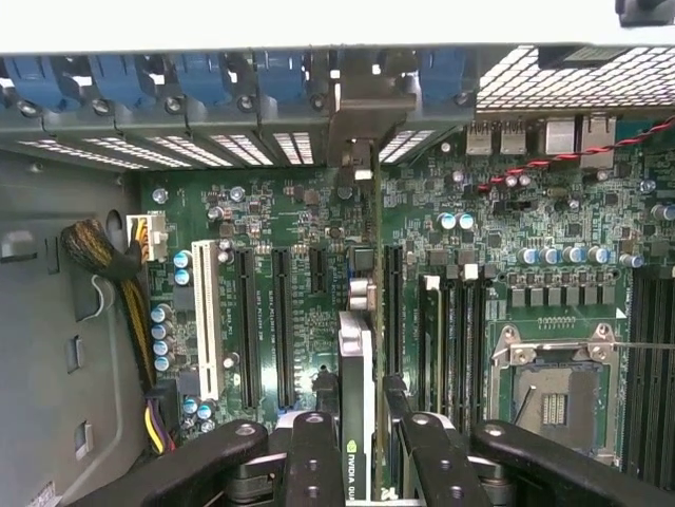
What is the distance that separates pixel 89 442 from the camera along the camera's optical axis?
18.2cm

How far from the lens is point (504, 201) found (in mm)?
224

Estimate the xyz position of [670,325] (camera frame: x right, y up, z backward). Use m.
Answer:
(0.193, -0.039, -0.237)

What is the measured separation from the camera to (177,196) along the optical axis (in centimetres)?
22.6

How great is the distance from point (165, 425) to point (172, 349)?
41 mm

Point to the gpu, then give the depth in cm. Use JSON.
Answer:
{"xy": [358, 360], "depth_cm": 14.0}

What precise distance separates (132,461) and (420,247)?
0.635 feet

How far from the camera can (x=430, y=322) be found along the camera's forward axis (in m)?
0.218

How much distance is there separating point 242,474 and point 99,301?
0.420 ft

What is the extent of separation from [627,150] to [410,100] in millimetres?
185

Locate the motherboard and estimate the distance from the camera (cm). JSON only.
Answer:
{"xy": [264, 210], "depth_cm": 22.8}

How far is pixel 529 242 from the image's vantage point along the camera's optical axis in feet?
0.766

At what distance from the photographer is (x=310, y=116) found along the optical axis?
0.120 meters

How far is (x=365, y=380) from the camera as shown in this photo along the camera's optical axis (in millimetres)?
141

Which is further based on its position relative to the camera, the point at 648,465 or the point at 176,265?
the point at 648,465

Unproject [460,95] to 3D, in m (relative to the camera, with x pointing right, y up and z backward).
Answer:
(0.035, 0.046, -0.116)

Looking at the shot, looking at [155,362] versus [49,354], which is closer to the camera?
[49,354]

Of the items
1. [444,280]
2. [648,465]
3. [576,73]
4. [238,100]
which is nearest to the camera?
[238,100]

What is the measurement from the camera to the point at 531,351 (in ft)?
0.778
